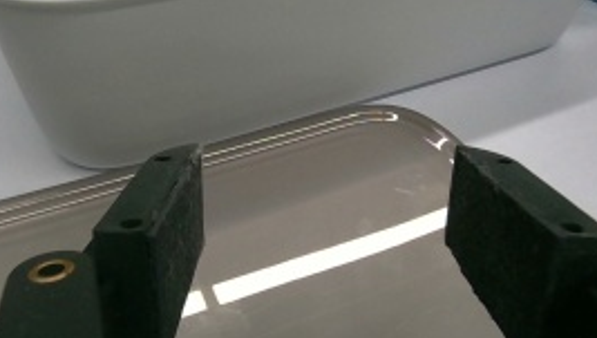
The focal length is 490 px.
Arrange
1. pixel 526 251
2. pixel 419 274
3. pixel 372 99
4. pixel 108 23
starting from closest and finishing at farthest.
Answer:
pixel 526 251 → pixel 108 23 → pixel 419 274 → pixel 372 99

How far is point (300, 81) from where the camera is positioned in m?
0.21

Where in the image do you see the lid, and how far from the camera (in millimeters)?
(309, 256), 176 millimeters

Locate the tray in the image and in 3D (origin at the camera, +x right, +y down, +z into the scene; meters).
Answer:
(276, 54), at (-0.009, -0.045, 0.190)

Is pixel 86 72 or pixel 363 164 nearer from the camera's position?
pixel 86 72

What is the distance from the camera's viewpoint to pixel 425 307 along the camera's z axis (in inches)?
6.49

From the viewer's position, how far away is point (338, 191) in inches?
7.80

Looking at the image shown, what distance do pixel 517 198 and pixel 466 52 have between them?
0.607 ft

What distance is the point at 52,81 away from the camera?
0.527 feet

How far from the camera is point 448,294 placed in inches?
6.64

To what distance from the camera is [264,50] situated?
0.610ft

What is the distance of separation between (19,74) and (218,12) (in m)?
0.07

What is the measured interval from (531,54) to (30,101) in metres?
0.26

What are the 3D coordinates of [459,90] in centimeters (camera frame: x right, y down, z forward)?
(8.4, -4.1, 25.5)

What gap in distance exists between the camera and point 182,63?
0.564 feet

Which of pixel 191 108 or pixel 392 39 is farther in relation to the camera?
pixel 392 39

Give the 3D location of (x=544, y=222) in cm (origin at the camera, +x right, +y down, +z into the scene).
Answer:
(3.7, 0.8, 7.5)

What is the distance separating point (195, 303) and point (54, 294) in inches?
3.98

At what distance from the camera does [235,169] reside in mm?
203
